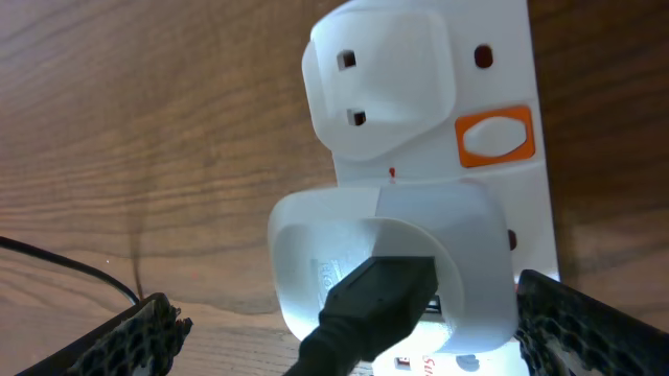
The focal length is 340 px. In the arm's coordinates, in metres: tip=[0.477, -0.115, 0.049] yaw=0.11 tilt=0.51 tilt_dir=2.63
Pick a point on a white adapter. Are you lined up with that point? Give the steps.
White adapter: at (481, 266)
Going straight down, the gripper lands at: (331, 310)
Gap right in the image ≈ 0.038 m
Gap up in the image ≈ 0.019 m
Image right, in the arm's axes = (cos(yaw), sin(yaw)) = (cos(0.11), sin(0.11)) = (0.994, 0.110)
Image up, in the arm's axes = (-sin(yaw), cos(yaw)) = (-0.110, 0.994)
Move = gap right * image right + gap up * image up = 0.038 * (0.994, 0.110) + 0.019 * (-0.110, 0.994) = (0.036, 0.023) m
Goal = tip + move = (0.477, -0.115) + (0.036, 0.023) = (0.513, -0.092) m
Distance to move = sqrt(0.036^2 + 0.023^2) = 0.043 m
Lined up (within 0.02 m)? 0.043 >= 0.02, so no
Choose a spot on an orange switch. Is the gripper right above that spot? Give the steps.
Orange switch: at (494, 136)
Going straight down, the gripper lands at: (331, 310)
Gap right in the image ≈ 0.040 m
Gap up in the image ≈ 0.048 m
Image right, in the arm's axes = (cos(yaw), sin(yaw)) = (cos(0.11), sin(0.11)) = (0.994, 0.110)
Image up, in the arm's axes = (-sin(yaw), cos(yaw)) = (-0.110, 0.994)
Move = gap right * image right + gap up * image up = 0.040 * (0.994, 0.110) + 0.048 * (-0.110, 0.994) = (0.034, 0.052) m
Goal = tip + move = (0.477, -0.115) + (0.034, 0.052) = (0.511, -0.063) m
Distance to move = sqrt(0.034^2 + 0.052^2) = 0.062 m
Lined up (within 0.02 m)? 0.062 >= 0.02, so no
